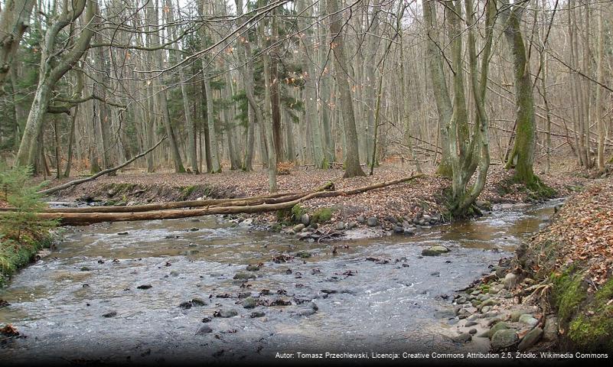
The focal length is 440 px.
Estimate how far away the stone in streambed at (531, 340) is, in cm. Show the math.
Opposite edges: (541, 328), (519, 350)
Real span ~ 30.8 cm
Apparent span = sqrt((541 - 519)**2 + (350 - 328)**2) = 31 px
Depth = focal length * real span / apparent span = 440 * 30.8 / 31 = 437.2 cm
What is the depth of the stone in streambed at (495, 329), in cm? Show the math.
Opposite edges: (486, 334), (507, 323)
Real span ~ 25.8 cm
Apparent span = sqrt((507 - 486)**2 + (334 - 323)**2) = 24 px
Depth = focal length * real span / apparent span = 440 * 25.8 / 24 = 473.0 cm
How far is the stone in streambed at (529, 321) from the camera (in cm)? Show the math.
Opposite edges: (520, 316), (537, 324)
Real span ~ 19.9 cm
Apparent span = sqrt((537 - 520)**2 + (324 - 316)**2) = 19 px
Depth = focal length * real span / apparent span = 440 * 19.9 / 19 = 460.8 cm
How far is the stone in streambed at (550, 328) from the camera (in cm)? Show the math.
Opposite edges: (552, 314), (550, 341)
Real span ~ 26.2 cm
Apparent span = sqrt((552 - 550)**2 + (341 - 314)**2) = 27 px
Depth = focal length * real span / apparent span = 440 * 26.2 / 27 = 427.0 cm
